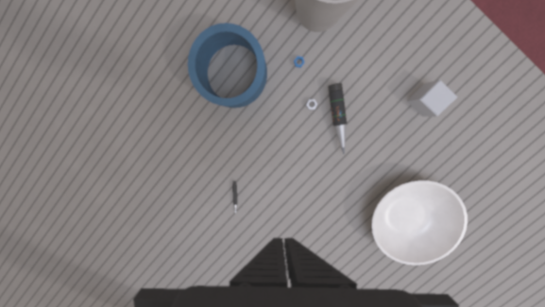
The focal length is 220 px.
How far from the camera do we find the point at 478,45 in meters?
0.298

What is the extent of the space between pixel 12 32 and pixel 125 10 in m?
0.179

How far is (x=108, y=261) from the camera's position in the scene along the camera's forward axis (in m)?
0.363

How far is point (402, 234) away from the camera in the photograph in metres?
0.335

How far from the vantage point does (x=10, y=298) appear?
38.2 centimetres

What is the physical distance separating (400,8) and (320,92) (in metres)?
0.140

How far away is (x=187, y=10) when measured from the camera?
0.301m

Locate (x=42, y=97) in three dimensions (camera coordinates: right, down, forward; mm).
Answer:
(-354, -85, 325)

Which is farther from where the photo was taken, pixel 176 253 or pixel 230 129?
pixel 176 253

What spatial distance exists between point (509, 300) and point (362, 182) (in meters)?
0.294

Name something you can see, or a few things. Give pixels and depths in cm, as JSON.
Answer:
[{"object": "plug", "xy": [234, 196], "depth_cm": 33.1}, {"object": "marker", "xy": [338, 111], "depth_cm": 29.7}, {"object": "block", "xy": [432, 98], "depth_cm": 28.0}, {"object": "bowl", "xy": [419, 222], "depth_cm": 33.1}, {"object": "nut", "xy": [309, 107], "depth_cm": 30.9}]

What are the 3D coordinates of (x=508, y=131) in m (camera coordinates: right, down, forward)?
(0.316, -0.029, 0.313)

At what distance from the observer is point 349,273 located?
0.351 metres

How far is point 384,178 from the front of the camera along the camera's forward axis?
1.073 feet

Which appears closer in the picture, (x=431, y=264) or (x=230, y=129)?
(x=230, y=129)

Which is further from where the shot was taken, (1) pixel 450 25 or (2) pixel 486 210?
(2) pixel 486 210

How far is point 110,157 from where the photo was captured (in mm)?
336

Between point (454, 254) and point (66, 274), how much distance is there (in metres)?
0.641
